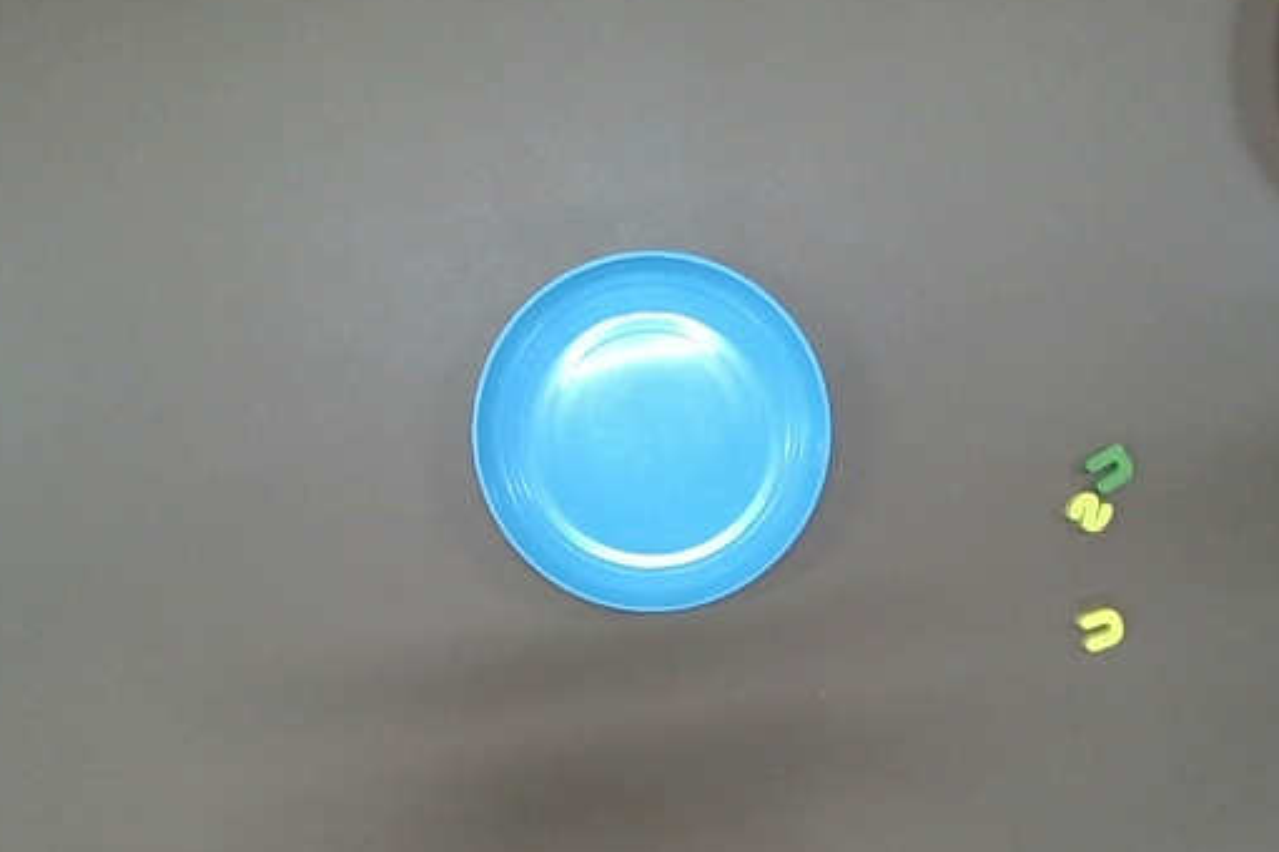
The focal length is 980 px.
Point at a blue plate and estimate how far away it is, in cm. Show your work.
Position in the image: (650, 407)
Edges: (652, 254), (652, 610)
Apparent span = 610 - 254 = 356 px
Physical span ~ 19.7 cm
Depth = focal length * physical span / apparent span = 980 * 19.7 / 356 = 54.2 cm
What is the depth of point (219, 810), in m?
0.593
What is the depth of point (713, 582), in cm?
55.6
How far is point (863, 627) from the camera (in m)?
0.581
